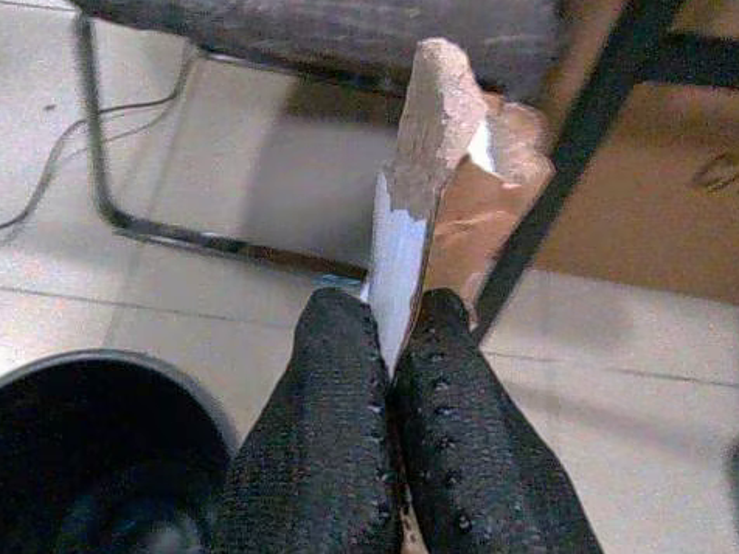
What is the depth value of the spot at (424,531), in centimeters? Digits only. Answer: 6.3
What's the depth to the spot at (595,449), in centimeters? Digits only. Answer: 78.9
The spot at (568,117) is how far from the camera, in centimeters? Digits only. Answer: 45.2
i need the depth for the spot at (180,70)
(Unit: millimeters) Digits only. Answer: 1034
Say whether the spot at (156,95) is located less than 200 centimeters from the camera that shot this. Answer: Yep
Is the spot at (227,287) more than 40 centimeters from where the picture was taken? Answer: Yep
